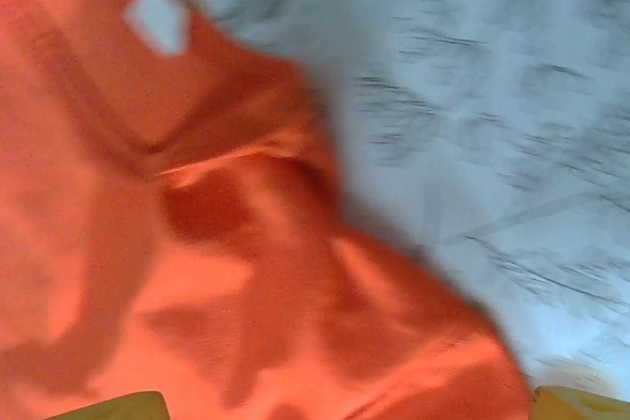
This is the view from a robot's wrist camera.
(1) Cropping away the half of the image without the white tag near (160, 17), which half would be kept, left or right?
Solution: Left
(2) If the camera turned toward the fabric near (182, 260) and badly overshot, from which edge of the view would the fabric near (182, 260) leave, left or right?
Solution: Right
